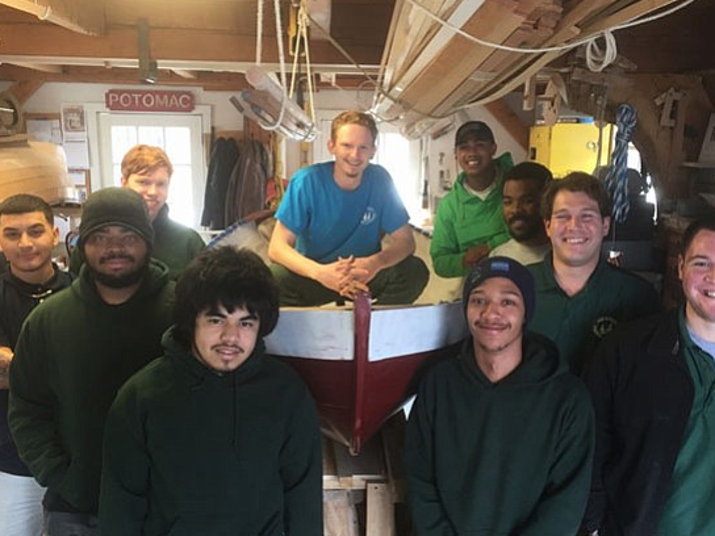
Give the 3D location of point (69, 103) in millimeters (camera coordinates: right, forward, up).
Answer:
(-2744, 6080, 1569)

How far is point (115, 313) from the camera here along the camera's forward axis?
1.39m

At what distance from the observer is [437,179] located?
621 cm

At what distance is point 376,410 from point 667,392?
66 centimetres

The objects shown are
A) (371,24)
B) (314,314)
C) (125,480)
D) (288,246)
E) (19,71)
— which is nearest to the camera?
(125,480)

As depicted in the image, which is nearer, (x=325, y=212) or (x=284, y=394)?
(x=284, y=394)

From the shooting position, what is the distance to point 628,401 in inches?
53.2

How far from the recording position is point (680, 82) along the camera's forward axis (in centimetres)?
257

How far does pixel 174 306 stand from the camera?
1280mm

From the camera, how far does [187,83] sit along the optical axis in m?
6.00

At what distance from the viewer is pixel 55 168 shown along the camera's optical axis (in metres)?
3.50

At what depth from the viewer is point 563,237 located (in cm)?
154

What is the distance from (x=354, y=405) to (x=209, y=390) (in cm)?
43

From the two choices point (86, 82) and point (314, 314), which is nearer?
point (314, 314)

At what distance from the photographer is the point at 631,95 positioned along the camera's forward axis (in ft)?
8.55

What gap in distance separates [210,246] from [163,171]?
29 centimetres

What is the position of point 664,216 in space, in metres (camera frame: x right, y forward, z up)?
(1.37, 2.83, 0.23)

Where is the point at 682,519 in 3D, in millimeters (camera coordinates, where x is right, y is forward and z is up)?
(671, 1312, -519)

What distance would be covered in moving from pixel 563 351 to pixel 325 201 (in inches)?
34.9

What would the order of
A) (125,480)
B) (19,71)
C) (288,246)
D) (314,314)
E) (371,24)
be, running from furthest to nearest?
(19,71) → (371,24) → (288,246) → (314,314) → (125,480)

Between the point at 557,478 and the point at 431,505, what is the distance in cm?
27

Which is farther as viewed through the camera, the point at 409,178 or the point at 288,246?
the point at 409,178

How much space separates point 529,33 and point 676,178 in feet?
5.93
